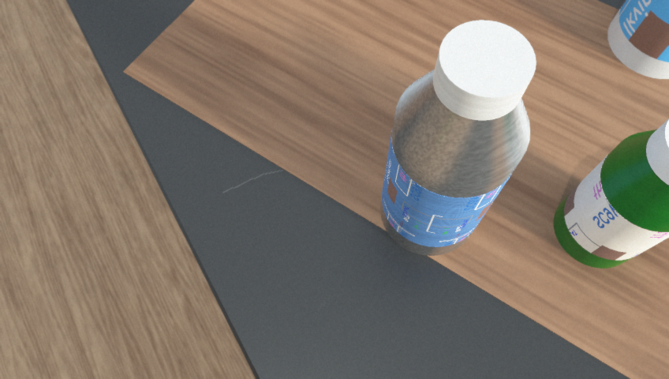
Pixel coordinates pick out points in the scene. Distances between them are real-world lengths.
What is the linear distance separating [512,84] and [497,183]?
4.8 cm

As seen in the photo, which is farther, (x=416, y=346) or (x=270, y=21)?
(x=270, y=21)

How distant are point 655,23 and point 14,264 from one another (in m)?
1.204

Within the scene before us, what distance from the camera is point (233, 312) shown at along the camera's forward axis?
0.845 feet

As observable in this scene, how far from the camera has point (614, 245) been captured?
234 millimetres

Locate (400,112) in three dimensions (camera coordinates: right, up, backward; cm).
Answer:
(2.5, 2.9, -19.5)

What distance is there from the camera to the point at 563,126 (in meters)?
0.297

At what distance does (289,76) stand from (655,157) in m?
0.200

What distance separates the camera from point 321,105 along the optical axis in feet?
1.004

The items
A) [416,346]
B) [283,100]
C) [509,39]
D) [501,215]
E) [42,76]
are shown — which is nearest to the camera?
[509,39]

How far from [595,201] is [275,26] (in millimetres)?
216

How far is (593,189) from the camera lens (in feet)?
0.747

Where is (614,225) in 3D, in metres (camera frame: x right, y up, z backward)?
(0.121, -0.016, -0.222)

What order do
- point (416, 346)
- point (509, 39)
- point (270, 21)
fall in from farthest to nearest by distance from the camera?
point (270, 21), point (416, 346), point (509, 39)

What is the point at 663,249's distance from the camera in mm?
266

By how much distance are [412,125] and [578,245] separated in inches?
4.90

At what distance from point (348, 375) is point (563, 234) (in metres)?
0.129

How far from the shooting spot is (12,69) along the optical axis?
1303 mm

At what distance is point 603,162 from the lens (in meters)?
0.226

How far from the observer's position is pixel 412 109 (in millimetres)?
187

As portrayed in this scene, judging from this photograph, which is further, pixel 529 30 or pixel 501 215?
pixel 529 30

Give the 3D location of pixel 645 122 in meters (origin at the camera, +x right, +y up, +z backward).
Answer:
(0.180, 0.039, -0.297)

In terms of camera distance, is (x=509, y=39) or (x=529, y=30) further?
(x=529, y=30)
